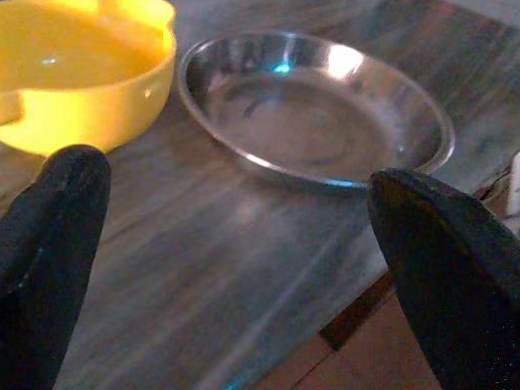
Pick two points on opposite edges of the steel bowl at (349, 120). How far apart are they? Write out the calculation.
True size ~ 16.0 cm
Edge pixels: (178, 76), (452, 148)
Size in pixels = sqrt((452 - 178)**2 + (148 - 76)**2) = 283 px
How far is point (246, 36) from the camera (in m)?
0.281
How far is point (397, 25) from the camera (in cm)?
44.4
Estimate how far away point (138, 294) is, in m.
0.155
